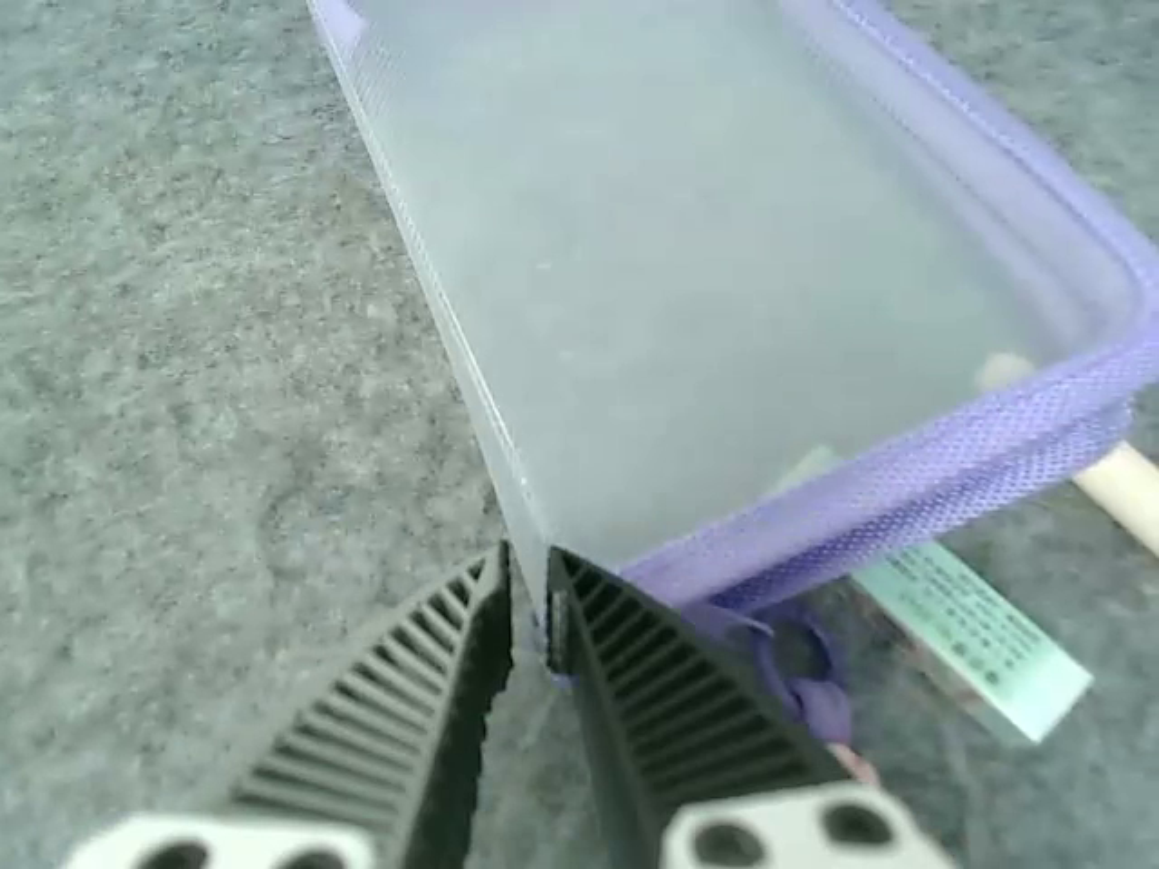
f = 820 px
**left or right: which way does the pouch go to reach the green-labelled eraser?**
Right

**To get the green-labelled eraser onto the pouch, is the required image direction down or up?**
Up

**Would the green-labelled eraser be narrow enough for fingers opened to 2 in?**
Yep

